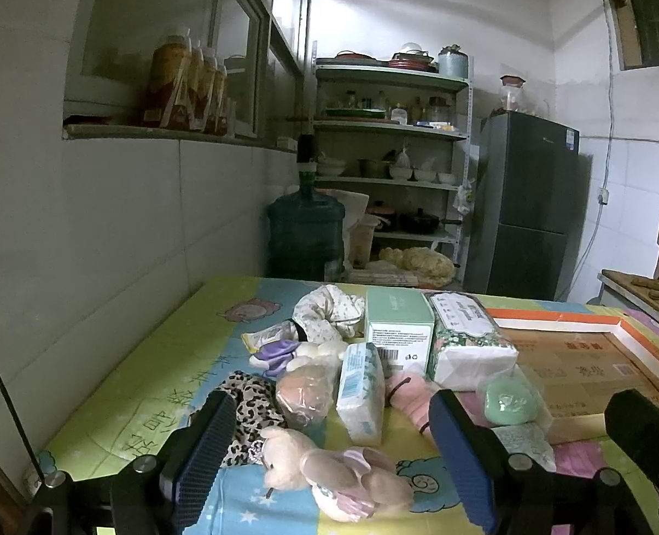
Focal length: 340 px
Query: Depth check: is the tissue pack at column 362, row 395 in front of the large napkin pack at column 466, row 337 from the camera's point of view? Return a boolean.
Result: true
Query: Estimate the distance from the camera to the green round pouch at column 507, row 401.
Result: approx. 23 centimetres
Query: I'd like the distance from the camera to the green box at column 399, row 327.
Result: approx. 31 centimetres
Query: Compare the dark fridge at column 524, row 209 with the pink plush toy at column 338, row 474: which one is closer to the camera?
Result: the pink plush toy
